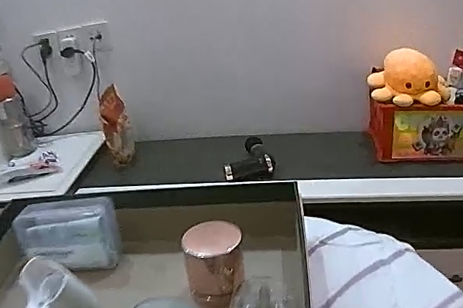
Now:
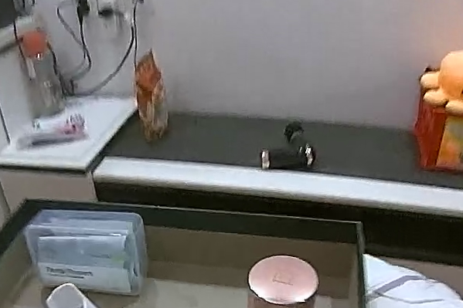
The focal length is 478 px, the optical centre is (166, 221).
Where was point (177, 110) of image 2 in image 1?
[142, 139]
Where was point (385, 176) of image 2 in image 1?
[343, 174]
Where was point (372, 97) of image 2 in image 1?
[324, 104]
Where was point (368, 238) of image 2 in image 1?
hidden
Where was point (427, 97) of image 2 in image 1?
[375, 95]
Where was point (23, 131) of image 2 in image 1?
[0, 171]
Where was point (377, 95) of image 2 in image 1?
[329, 101]
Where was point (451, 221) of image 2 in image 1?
[411, 207]
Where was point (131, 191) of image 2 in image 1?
hidden
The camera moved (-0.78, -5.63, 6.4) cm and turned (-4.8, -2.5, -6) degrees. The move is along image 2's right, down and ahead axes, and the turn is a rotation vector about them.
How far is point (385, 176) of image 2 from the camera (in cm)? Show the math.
Match in image 1: (343, 174)
Lens distortion: too large to triangulate
Depth ~ 101.8 cm
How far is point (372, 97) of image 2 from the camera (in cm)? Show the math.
Match in image 1: (324, 104)
Lens distortion: too large to triangulate
Depth ~ 119.1 cm
